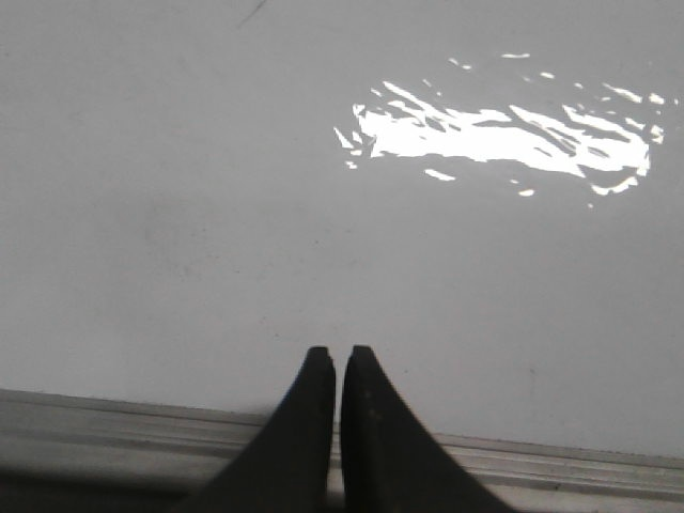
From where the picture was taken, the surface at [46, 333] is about 15 centimeters away.
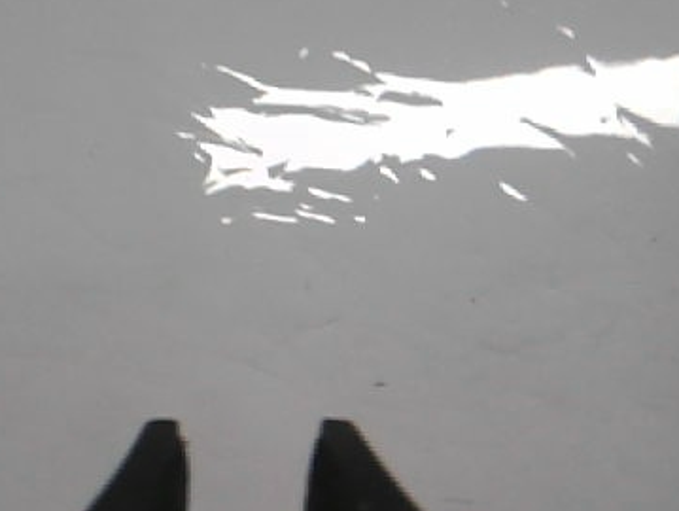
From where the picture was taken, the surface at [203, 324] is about 20 centimeters away.
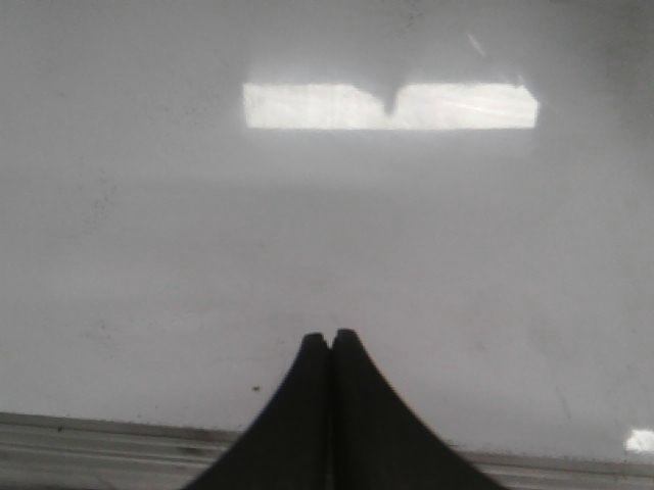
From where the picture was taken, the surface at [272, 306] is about 15 centimeters away.
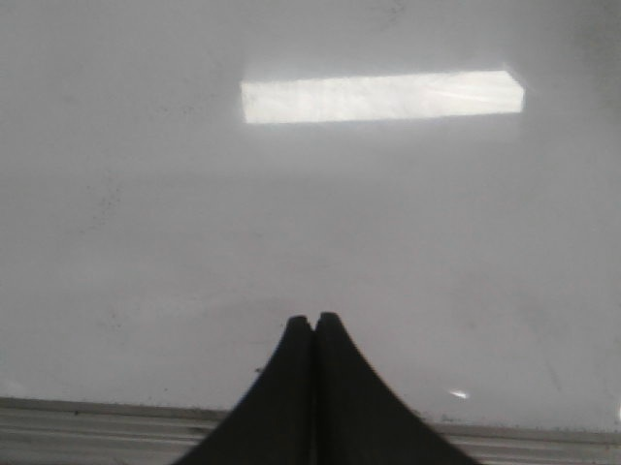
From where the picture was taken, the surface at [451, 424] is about 14 centimeters away.
